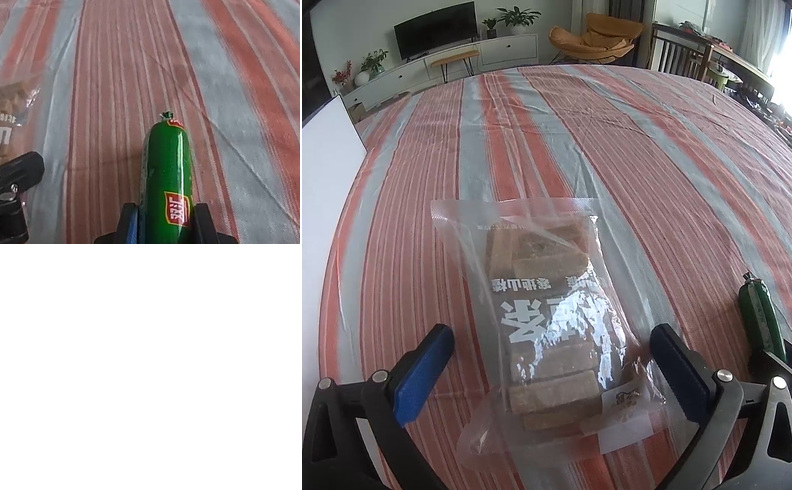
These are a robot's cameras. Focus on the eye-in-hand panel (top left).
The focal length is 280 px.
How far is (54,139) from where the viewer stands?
0.172 metres

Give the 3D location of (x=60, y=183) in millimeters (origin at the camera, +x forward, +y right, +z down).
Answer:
(153, -51, 34)

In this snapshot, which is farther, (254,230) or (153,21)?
(153,21)

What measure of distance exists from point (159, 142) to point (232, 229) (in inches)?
2.03

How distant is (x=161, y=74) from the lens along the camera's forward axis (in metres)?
0.183

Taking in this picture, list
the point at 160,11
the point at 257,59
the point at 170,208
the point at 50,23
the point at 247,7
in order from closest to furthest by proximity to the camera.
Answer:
the point at 170,208
the point at 257,59
the point at 247,7
the point at 160,11
the point at 50,23

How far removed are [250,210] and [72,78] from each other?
0.493 ft

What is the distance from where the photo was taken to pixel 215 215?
12.3 centimetres

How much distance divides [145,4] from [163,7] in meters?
0.021

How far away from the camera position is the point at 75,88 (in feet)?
0.641

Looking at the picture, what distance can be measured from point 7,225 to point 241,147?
0.117 metres

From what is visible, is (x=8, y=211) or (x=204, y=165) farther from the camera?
(x=204, y=165)

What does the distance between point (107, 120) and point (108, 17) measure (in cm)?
11.8

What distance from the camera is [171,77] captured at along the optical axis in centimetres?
18.0

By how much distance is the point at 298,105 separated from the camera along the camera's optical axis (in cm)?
14.6

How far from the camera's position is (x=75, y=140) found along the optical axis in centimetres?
16.8

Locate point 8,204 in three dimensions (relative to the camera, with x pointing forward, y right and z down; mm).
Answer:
(105, -59, 33)

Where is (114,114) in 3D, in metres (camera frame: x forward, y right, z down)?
(0.172, -0.021, -0.004)

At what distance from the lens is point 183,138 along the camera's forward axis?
0.399ft

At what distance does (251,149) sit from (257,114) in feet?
0.076

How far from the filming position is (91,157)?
6.20 inches

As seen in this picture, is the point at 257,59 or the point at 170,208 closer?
the point at 170,208

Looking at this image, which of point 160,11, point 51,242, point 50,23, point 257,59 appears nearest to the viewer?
point 51,242
